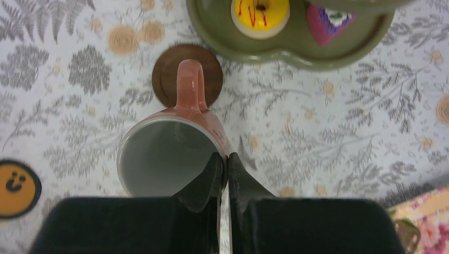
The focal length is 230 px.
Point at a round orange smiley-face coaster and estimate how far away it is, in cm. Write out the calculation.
Position in the image: (20, 187)
Endpoints: (20, 162), (20, 215)
Size in pixels = 215 - 162 = 53 px
True size ≈ 7.2 cm
Distance from the camera = focal length × true size / size in pixels = 230 × 7.2 / 53 = 31.2 cm
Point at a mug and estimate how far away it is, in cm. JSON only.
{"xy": [167, 146], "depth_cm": 17.7}
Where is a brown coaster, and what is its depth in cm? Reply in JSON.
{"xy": [182, 52], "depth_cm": 28.9}
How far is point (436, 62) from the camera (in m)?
0.283
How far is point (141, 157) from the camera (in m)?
0.152
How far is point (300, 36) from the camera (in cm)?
28.1
